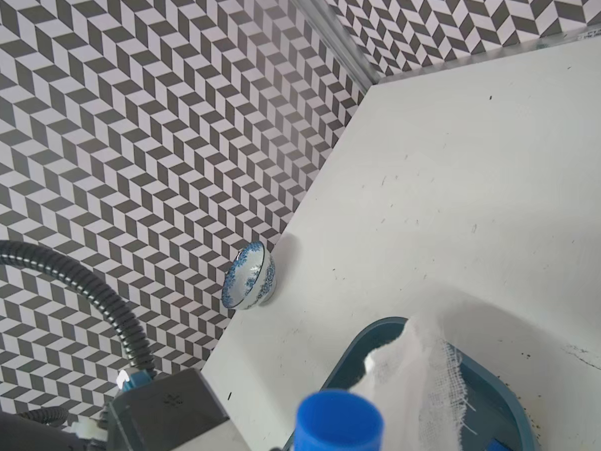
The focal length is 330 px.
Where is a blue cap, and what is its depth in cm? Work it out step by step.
Pixel: (337, 444)
Endpoints: (294, 440), (379, 449)
Size in pixels = sqrt((379 - 294)**2 + (449 - 440)**2) = 85 px
True size ~ 1.6 cm
Distance from the camera = focal length * true size / size in pixels = 330 * 1.6 / 85 = 6.2 cm
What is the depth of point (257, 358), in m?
0.507
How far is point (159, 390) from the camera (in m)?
0.114
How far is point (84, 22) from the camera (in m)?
0.458
